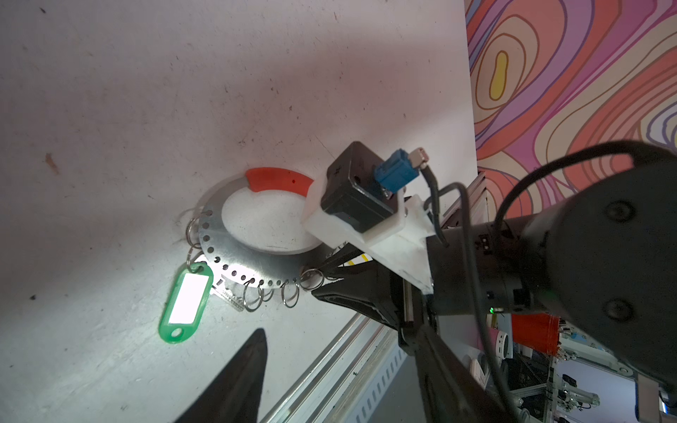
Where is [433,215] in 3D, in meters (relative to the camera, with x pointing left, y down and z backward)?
(-0.051, 0.004, -0.129)

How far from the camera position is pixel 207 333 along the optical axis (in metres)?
0.167

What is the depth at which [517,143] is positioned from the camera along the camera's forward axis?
0.567 m

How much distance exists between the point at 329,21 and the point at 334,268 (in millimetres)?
227

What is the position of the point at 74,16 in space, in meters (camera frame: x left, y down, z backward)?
(0.134, -0.090, -0.119)

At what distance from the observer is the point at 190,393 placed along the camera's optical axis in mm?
161

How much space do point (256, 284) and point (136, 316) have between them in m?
0.074

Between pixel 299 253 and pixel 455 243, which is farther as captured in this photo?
pixel 299 253

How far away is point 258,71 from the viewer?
0.613ft

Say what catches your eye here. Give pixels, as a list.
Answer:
- keyring (235, 256)

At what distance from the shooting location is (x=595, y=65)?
1.462 feet

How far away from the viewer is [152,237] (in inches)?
5.65

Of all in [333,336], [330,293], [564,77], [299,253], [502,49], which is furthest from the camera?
[502,49]

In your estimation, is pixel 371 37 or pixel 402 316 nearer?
pixel 402 316

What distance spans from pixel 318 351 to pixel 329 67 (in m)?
0.270

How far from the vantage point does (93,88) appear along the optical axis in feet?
0.409

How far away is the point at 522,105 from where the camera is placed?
537 mm

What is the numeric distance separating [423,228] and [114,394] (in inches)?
7.75
